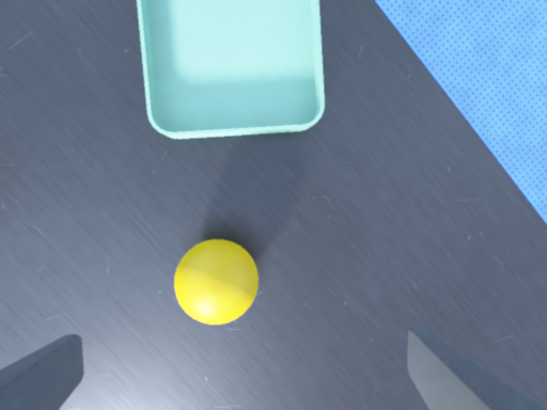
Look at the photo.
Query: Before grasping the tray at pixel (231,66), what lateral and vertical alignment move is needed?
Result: left: 2.6 cm, up: 14.5 cm
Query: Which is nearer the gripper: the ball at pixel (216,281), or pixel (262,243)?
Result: the ball at pixel (216,281)
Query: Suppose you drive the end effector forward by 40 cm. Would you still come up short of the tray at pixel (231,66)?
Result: no
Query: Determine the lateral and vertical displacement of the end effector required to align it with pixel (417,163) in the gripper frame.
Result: right: 14.0 cm, up: 6.3 cm
